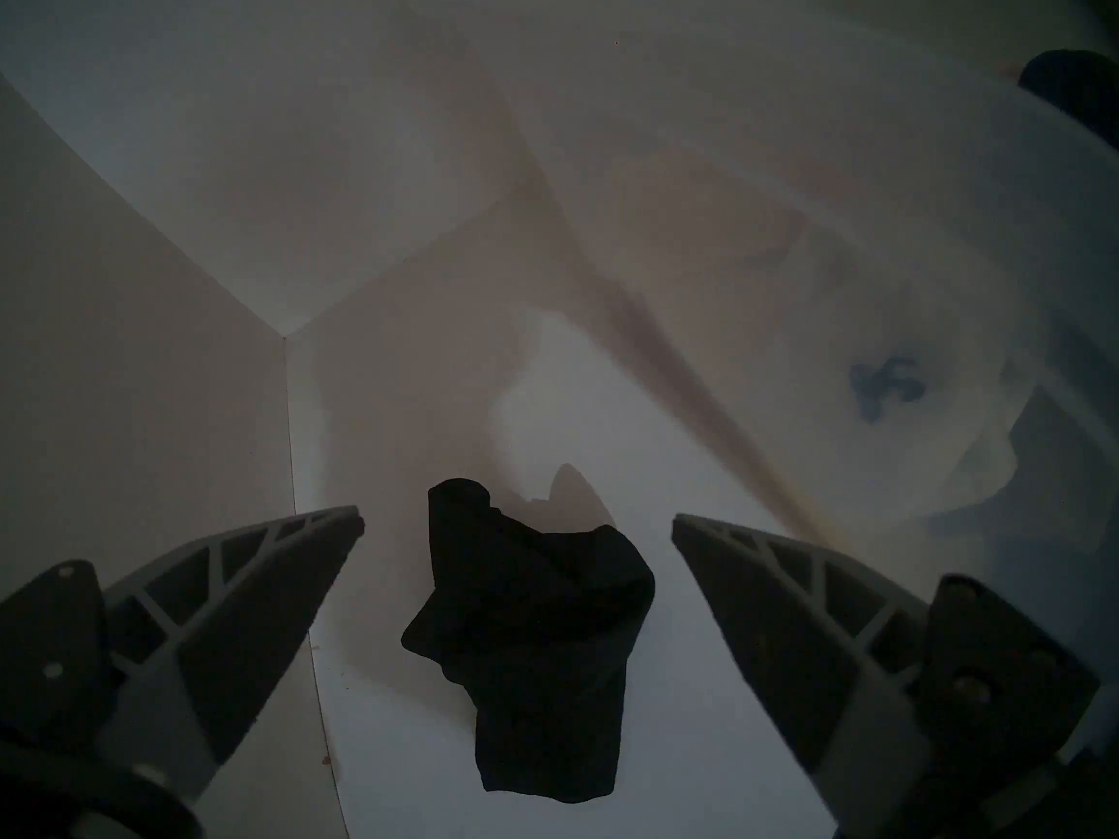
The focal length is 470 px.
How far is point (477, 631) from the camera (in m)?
0.223
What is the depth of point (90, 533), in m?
0.193
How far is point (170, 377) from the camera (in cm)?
30.0
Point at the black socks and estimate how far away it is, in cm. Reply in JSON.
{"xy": [530, 630], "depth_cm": 21.2}
